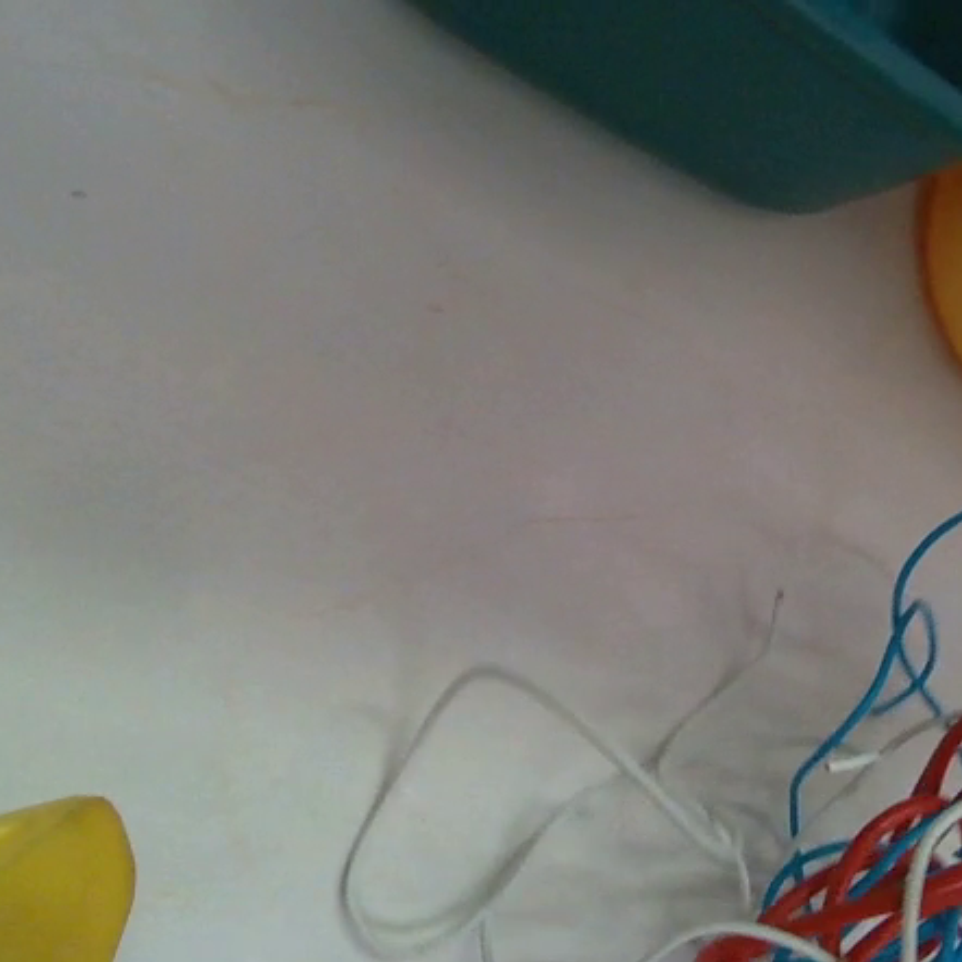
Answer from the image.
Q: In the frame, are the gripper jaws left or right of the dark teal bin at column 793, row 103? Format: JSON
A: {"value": "left"}
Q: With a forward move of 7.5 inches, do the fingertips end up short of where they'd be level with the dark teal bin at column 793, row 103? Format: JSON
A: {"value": false}
